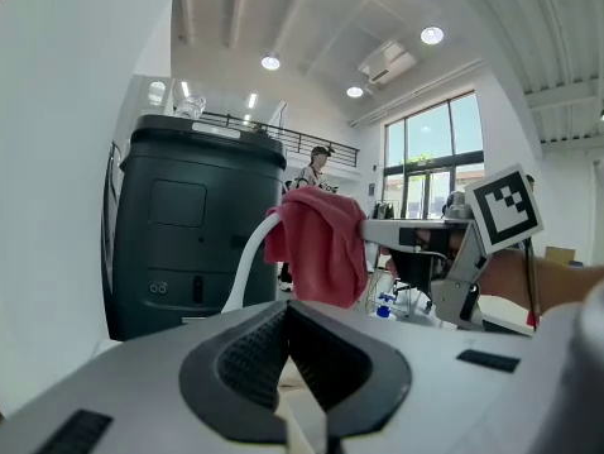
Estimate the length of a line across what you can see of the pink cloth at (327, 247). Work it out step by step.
Physical size ~ 12.7 cm
Edge pixels: (265, 247), (363, 247)
Apparent size = 363 - 265 = 98 px
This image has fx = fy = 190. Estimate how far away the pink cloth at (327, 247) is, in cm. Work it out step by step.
Distance from the camera = focal length * physical size / apparent size = 190 * 12.7 / 98 = 24.6 cm
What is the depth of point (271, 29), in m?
3.841
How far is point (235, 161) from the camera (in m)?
0.544
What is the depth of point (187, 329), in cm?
6.7
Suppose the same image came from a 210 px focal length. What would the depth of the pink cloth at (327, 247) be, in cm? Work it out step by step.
Distance from the camera = focal length * physical size / apparent size = 210 * 12.7 / 98 = 27.2 cm
